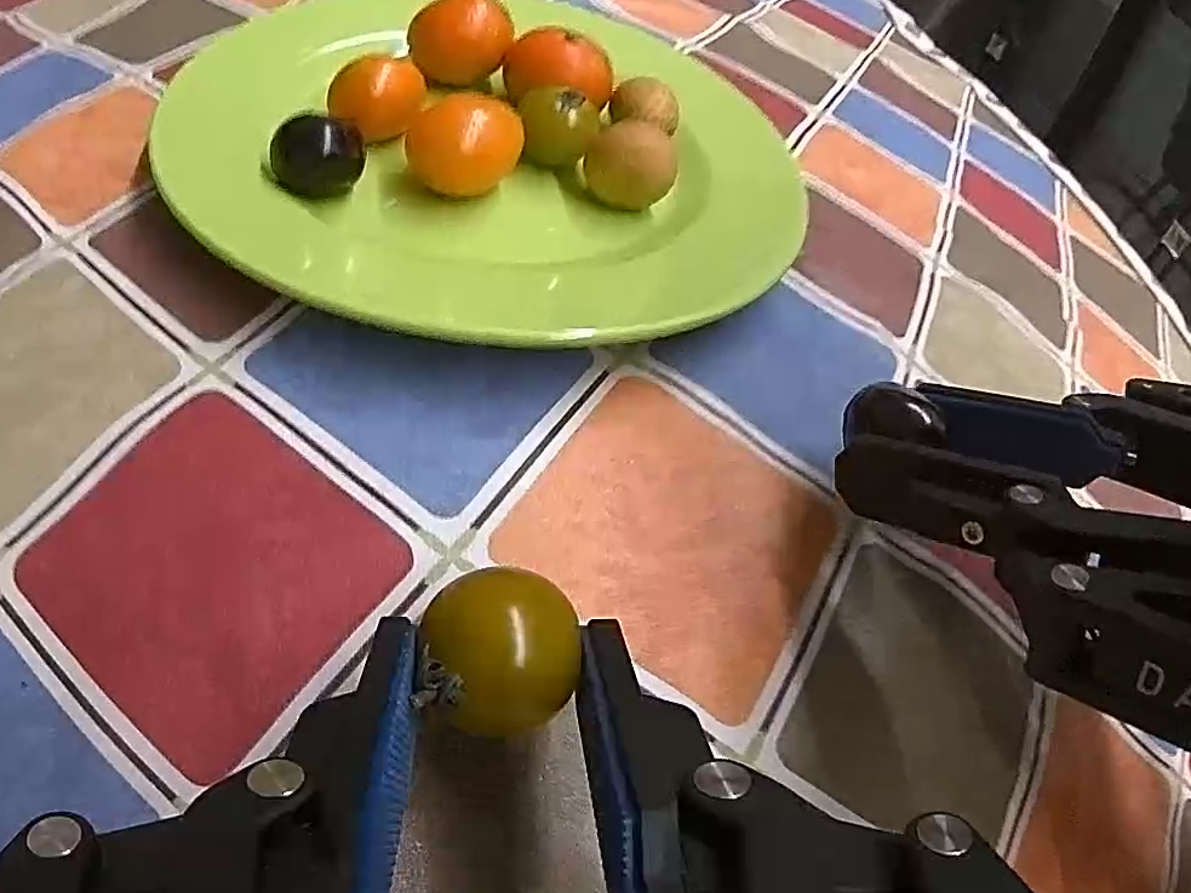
**Question:** If you stuck a marker halfway between the small round yellow-green tomato at (502,631) and the dark purple fruit at (313,150), which side of the marker would the small round yellow-green tomato at (502,631) be on, left or right?
**Answer:** Right

**Question:** If the small round yellow-green tomato at (502,631) tows the dark purple fruit at (313,150) behind it, which way is the pair heading in the image, right or left?
**Answer:** Right

**Question:** If an ultrasonic sensor beside the lens pinged both, which echo would return last: the dark purple fruit at (313,150) or the small round yellow-green tomato at (502,631)?
**Answer:** The dark purple fruit

